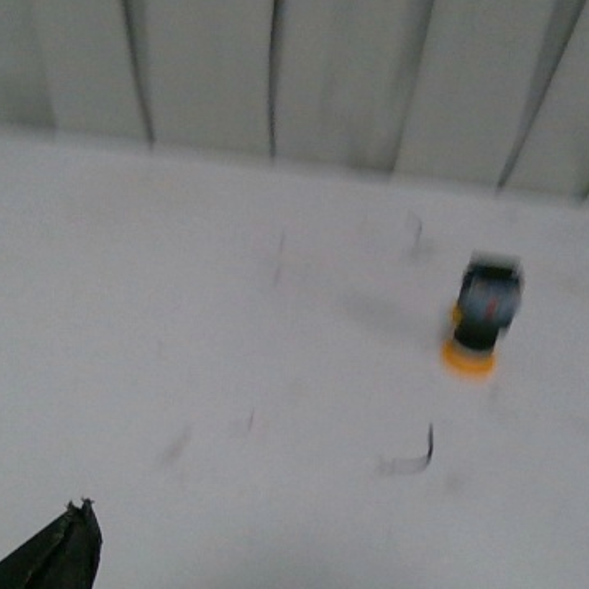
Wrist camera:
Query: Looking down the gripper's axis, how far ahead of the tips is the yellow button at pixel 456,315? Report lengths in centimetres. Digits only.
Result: 31.6
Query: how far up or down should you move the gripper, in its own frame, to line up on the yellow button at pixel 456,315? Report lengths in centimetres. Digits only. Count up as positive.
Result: -11.3
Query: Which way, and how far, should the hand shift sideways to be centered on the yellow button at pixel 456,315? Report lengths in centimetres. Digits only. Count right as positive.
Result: 9.7
